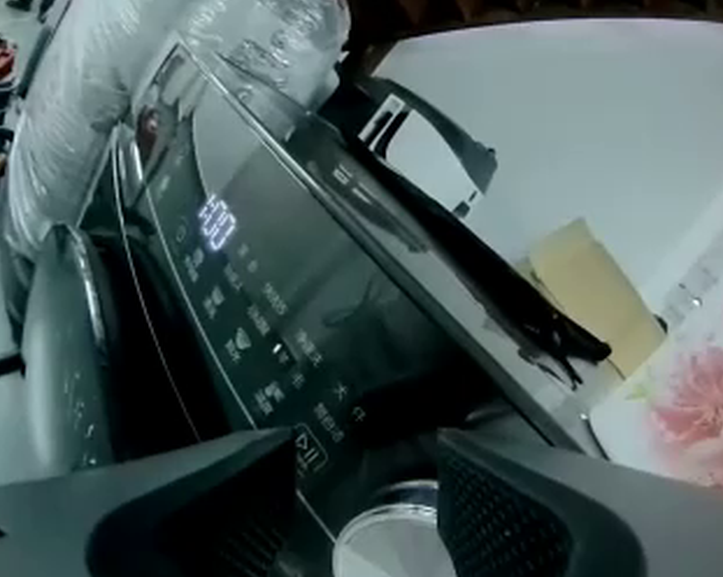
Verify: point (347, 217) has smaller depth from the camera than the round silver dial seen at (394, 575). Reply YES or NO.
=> NO
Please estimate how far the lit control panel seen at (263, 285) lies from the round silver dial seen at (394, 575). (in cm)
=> approx. 11.9 cm
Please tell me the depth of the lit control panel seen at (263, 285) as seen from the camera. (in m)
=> approx. 0.149 m
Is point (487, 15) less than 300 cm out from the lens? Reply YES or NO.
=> YES
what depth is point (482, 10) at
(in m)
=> approx. 1.324 m
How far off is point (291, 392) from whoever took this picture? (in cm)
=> approx. 13.7 cm
